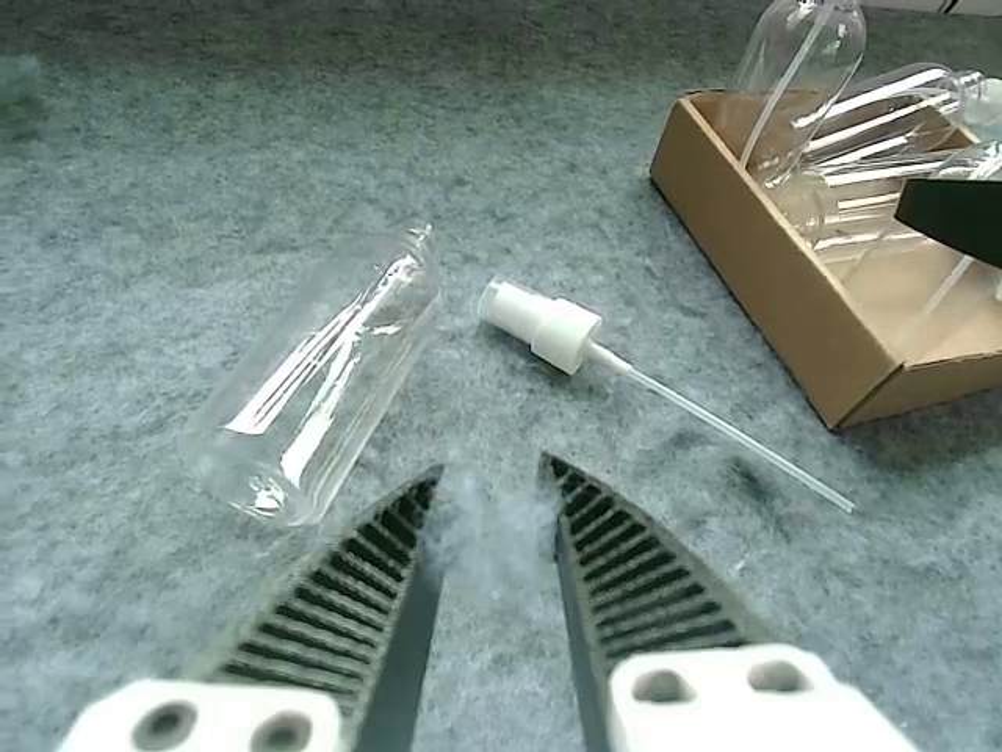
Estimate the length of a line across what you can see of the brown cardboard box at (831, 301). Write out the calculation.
True span ≈ 16.0 cm
Edges: (652, 165), (956, 397)
Span in pixels = √((956 − 652)² + (397 − 165)²) = 382 px
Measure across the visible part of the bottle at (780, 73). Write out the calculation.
True span ≈ 4.0 cm
Edges: (746, 51), (830, 105)
Span in pixels = √((830 − 746)² + (105 − 51)²) = 100 px
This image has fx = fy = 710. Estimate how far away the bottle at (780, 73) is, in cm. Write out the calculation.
Distance = focal length × true span ÷ span in pixels = 710 × 4.0 ÷ 100 = 28.4 cm
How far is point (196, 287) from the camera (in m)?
0.24
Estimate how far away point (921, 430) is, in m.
0.27
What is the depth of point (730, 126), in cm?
30.6
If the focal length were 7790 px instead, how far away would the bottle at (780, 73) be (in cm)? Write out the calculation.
Distance = focal length × true span ÷ span in pixels = 7790 × 4.0 ÷ 100 = 311.6 cm
